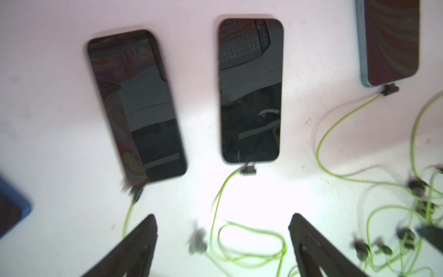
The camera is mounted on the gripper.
### can u tell if the dark plug at (389, 90) is left or right of gripper
Right.

### can u tell if the blurred plug at (136, 191) is left or right of gripper
Left.

### Is it an upward or downward move in the gripper's image to point at the dark plug at (389, 90)?
Up.

